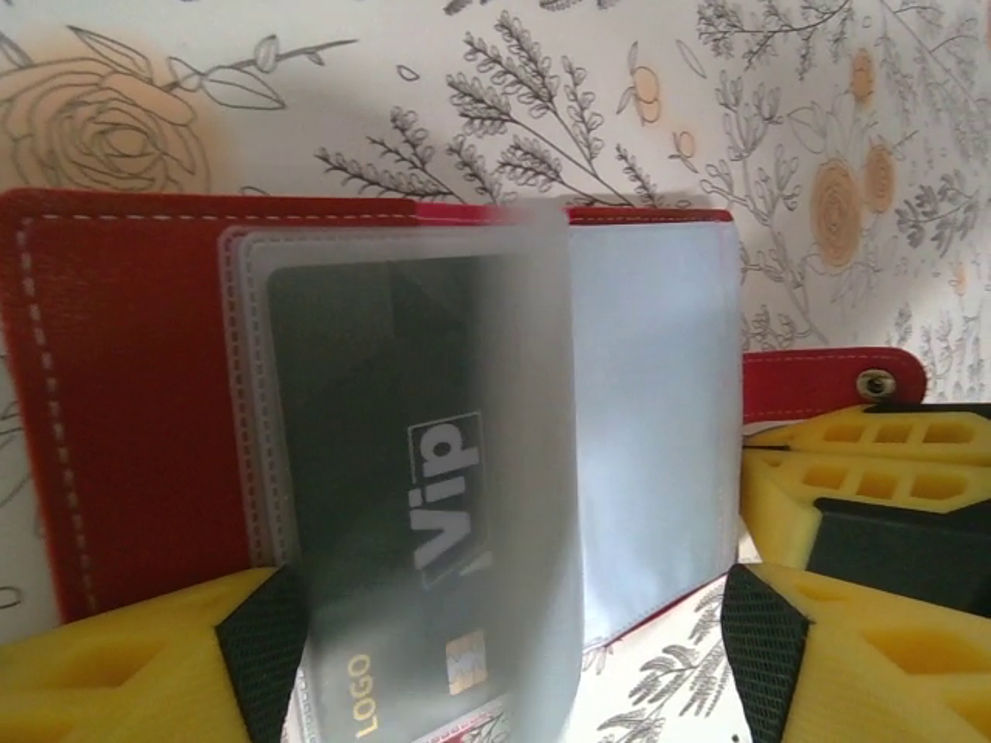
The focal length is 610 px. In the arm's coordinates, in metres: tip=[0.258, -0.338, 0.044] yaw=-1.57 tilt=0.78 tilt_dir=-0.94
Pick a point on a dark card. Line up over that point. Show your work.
Dark card: at (387, 496)
Where the gripper would land: (458, 568)
Offset right in the picture ≈ -0.013 m
Offset up in the picture ≈ 0.015 m
Picture right, in the arm's axes = (cos(yaw), sin(yaw)) = (cos(-1.57), sin(-1.57)) = (0.001, -1.000)
Picture up, in the arm's axes = (-sin(yaw), cos(yaw)) = (1.000, 0.001)
Move = offset right × picture right + offset up × picture up = -0.013 × (0.001, -1.000) + 0.015 × (1.000, 0.001) = (0.015, 0.013) m
New position = tip + move = (0.258, -0.338) + (0.015, 0.013) = (0.273, -0.325) m
Length of the move = √(0.015² + 0.013²) = 0.01985 m
Already lined up (within 0.02 m)? 0.01985 < 0.02, so yes
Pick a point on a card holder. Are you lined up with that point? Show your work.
Card holder: at (124, 404)
Where the gripper would land: (458, 568)
Offset right in the picture ≈ -0.049 m
Offset up in the picture ≈ 0.032 m
Picture right, in the arm's axes = (cos(yaw), sin(yaw)) = (cos(-1.57), sin(-1.57)) = (0.001, -1.000)
Picture up, in the arm's axes = (-sin(yaw), cos(yaw)) = (1.000, 0.001)
Move = offset right × picture right + offset up × picture up = -0.049 × (0.001, -1.000) + 0.032 × (1.000, 0.001) = (0.032, 0.049) m
New position = tip + move = (0.258, -0.338) + (0.032, 0.049) = (0.290, -0.289) m
Length of the move = √(0.032² + 0.049²) = 0.059 m
Lined up (within 0.02 m)? 0.059 ≥ 0.02, so no
